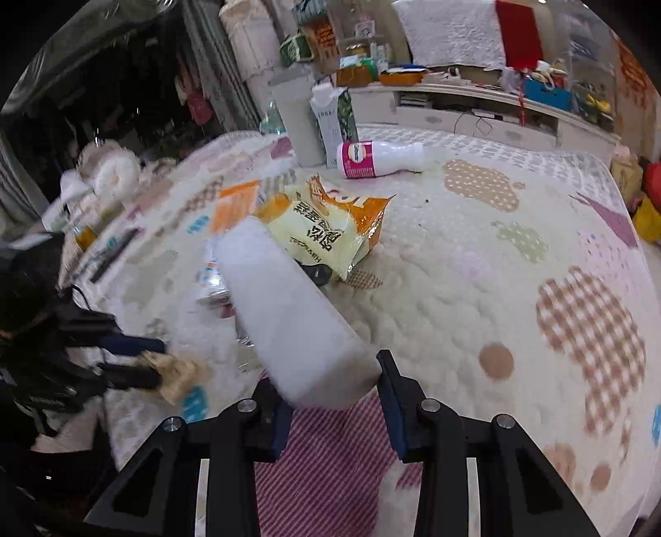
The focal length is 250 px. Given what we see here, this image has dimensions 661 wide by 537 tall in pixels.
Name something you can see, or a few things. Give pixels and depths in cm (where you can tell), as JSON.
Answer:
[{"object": "tall pale container", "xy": [297, 120], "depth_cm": 31.2}, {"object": "pink label", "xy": [359, 160], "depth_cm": 27.7}, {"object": "paper", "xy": [179, 374], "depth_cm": 16.1}, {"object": "yellow snack bag", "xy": [330, 223], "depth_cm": 16.1}, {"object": "carton", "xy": [330, 124], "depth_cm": 29.0}, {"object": "white foam block", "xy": [285, 310]}]

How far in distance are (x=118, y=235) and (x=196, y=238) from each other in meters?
0.361

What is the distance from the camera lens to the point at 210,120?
210.8cm

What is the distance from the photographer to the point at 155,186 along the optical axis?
0.529 m

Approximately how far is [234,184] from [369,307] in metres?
0.374

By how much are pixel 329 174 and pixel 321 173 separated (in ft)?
0.052

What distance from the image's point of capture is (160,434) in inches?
2.26

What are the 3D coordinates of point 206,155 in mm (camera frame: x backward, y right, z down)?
(-598, -364, -401)

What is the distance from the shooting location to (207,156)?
600 mm

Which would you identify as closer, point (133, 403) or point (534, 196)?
point (133, 403)

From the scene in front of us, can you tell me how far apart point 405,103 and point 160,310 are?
1844 millimetres

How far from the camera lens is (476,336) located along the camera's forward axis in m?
0.142

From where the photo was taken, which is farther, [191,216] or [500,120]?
[500,120]

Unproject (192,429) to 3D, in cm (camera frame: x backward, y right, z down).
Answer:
(-6.8, -4.7, 4.6)

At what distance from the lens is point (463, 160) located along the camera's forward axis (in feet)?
0.936

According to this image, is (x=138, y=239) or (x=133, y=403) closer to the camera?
(x=133, y=403)

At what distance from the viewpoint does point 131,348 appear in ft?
0.503

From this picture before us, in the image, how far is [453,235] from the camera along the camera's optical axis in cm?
20.0
